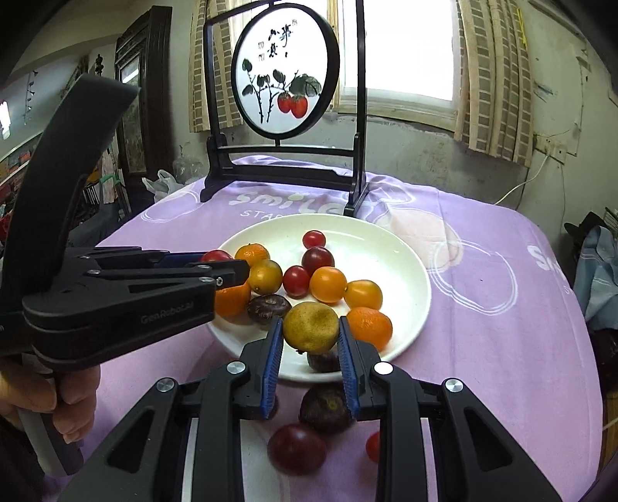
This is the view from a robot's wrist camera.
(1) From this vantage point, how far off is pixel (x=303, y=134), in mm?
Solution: The camera is 1015 mm from pixel (x=303, y=134).
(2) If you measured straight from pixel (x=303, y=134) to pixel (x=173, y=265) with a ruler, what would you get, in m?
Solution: That's roughly 1.07 m.
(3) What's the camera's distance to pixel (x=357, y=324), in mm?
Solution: About 189 mm from the camera.
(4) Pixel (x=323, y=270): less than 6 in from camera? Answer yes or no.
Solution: no
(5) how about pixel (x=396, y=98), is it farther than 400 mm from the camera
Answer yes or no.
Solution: yes
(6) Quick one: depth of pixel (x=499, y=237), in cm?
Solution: That's 33 cm.
